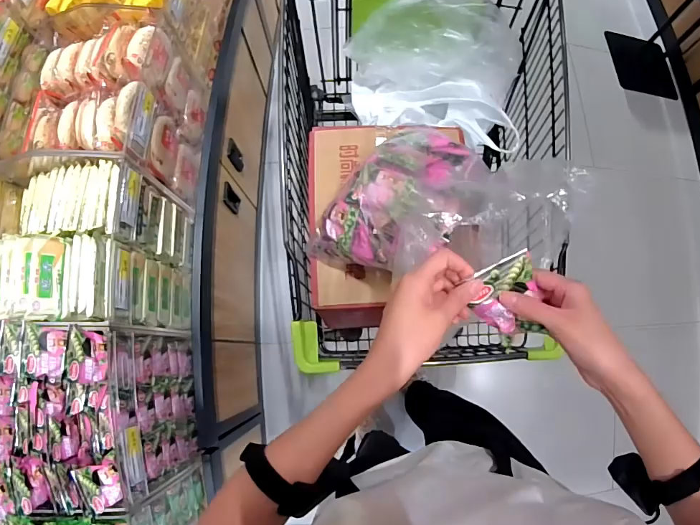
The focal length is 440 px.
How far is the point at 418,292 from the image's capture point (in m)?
0.34

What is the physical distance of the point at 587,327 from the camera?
0.31 m

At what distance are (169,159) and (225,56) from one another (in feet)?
1.26

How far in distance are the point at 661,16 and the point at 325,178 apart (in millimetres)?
2397

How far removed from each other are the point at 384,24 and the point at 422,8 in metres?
0.08

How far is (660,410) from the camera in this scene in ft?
0.89

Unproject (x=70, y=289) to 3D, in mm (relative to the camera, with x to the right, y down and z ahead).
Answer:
(-370, 22, 494)

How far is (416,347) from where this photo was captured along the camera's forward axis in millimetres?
330

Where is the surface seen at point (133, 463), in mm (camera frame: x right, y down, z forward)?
(-308, 258, 507)

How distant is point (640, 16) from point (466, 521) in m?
2.75

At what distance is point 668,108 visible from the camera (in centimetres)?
163.6

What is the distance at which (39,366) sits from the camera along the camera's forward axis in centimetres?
44.8

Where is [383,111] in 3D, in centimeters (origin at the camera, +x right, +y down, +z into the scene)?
(5.9, -31.1, 87.3)

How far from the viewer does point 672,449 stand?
26.0 centimetres

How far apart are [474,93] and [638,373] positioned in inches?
31.25

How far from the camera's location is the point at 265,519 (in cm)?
31.1

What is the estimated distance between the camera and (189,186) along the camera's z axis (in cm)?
83.2
